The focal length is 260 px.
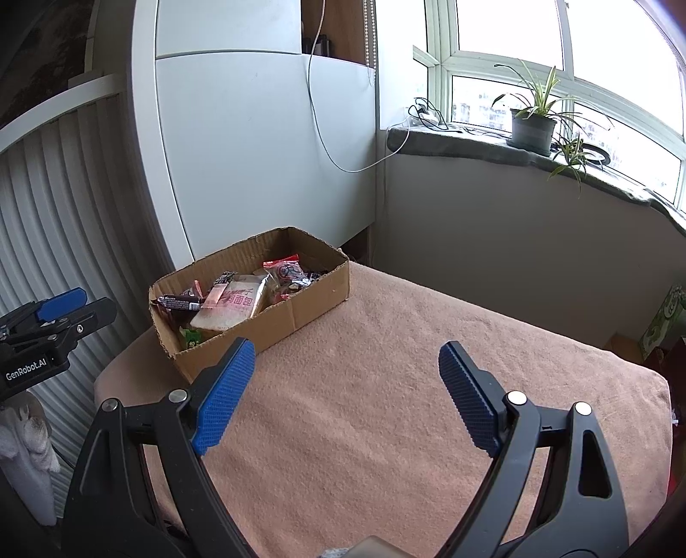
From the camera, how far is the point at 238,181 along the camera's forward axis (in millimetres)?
419

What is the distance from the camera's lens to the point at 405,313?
1.140 feet

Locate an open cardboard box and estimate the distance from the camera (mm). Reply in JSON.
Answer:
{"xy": [300, 313], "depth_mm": 317}

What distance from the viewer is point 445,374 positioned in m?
0.099

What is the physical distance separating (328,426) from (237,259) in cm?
29.6

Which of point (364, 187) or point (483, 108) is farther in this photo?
point (483, 108)

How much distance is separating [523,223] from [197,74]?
799 millimetres

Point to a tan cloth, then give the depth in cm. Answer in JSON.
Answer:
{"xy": [407, 344], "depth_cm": 30.5}

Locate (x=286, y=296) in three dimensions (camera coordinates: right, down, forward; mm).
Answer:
(-72, 31, 316)

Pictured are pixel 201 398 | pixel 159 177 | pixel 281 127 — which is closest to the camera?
pixel 201 398

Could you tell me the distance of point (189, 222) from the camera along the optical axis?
363 millimetres

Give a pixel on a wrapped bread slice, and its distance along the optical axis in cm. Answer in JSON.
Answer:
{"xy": [238, 305], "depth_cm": 30.7}

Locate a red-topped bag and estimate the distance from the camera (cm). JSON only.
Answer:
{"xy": [285, 271], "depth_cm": 34.5}

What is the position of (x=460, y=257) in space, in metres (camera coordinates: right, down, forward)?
(0.358, -0.042, 0.767)

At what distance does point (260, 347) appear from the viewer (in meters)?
0.293

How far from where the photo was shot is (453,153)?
2.067 feet

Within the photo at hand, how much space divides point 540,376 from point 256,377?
0.339 metres

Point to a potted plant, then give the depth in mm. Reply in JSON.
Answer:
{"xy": [534, 125], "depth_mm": 490}

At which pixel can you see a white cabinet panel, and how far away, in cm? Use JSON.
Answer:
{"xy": [257, 163], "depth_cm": 44.0}

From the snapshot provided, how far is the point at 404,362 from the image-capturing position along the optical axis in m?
0.284

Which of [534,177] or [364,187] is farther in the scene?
[364,187]

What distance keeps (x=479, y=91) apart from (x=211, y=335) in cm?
154.7

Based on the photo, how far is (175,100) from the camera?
26.0 cm
